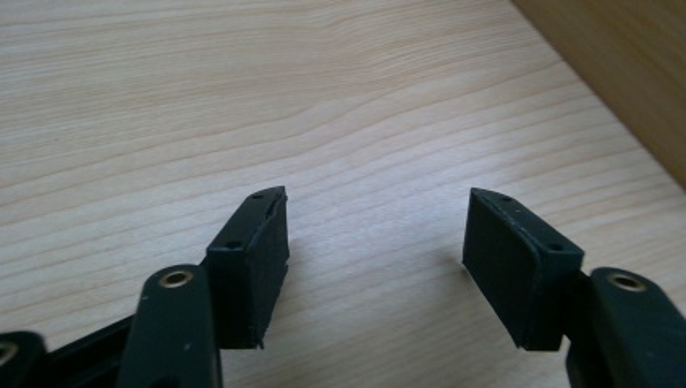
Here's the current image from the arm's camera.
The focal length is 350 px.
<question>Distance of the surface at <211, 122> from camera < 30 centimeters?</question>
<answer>yes</answer>
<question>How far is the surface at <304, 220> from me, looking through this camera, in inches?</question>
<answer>4.6 inches</answer>
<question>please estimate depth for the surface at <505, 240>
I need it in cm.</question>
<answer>7.6 centimeters</answer>
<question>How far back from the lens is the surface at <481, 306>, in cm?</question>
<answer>10.4 centimeters</answer>
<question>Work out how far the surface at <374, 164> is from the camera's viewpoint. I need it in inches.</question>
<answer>5.0 inches</answer>
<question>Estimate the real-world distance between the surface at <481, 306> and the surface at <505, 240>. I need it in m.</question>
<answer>0.037 meters</answer>
